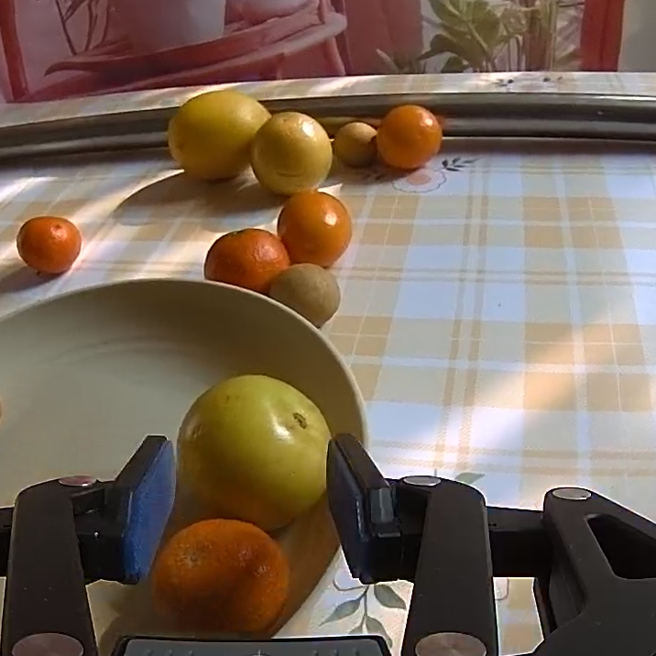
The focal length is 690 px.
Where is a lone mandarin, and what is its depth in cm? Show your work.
Location: (49, 246)
Edge pixels: (49, 215), (49, 278)
Size in the image = 278 - 215 = 63 px
Physical size ≈ 3.3 cm
Depth = focal length * physical size / size in the image = 690 * 3.3 / 63 = 36.1 cm
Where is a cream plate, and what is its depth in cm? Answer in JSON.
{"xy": [100, 346], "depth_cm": 28.2}
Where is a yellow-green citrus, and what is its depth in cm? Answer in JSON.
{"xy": [256, 449], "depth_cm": 18.2}
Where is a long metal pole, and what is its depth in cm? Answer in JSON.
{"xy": [650, 117], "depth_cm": 34.1}
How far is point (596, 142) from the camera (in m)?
0.37
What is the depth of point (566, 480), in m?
0.20
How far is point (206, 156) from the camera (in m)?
0.39
